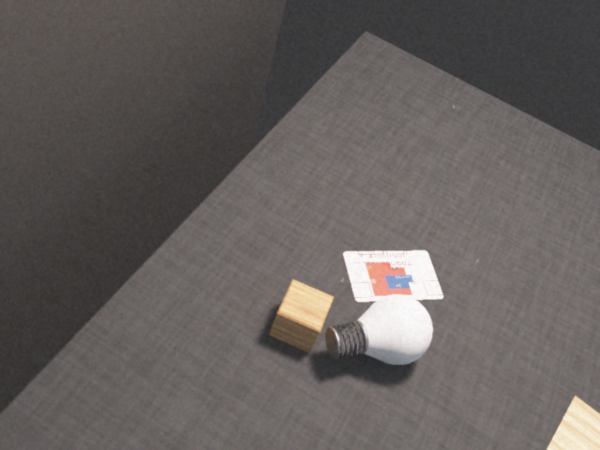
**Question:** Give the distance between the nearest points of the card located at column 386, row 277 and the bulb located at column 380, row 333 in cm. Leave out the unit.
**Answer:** 2.4

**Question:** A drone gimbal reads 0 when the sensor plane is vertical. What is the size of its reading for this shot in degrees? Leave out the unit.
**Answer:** 49

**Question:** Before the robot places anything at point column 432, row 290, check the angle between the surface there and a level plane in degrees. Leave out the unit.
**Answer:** 0

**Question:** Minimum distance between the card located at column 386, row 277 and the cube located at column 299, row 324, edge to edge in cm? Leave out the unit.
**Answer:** 3.8

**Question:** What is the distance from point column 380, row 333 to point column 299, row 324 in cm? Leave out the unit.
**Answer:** 6.3

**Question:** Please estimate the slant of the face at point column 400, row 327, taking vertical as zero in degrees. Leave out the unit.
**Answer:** 59

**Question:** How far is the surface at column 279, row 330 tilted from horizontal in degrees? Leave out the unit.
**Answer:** 90

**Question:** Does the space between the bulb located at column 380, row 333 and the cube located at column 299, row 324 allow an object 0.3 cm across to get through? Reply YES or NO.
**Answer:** YES.

